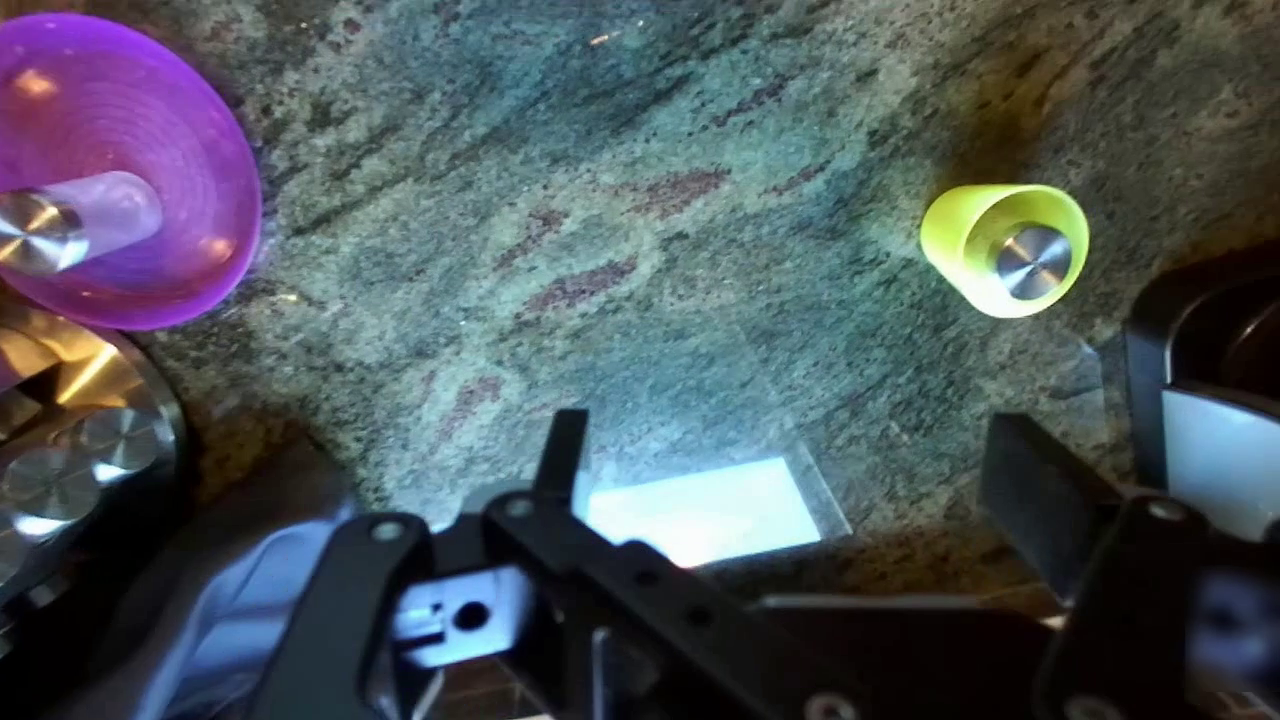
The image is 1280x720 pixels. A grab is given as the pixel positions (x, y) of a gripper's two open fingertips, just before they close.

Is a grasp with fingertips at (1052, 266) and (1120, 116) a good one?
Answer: No

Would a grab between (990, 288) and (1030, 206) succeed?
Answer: No

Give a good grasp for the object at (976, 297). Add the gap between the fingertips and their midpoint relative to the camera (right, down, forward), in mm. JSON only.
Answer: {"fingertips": [[972, 315], [1047, 176]], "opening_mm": 90, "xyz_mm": [219, -69, 442]}

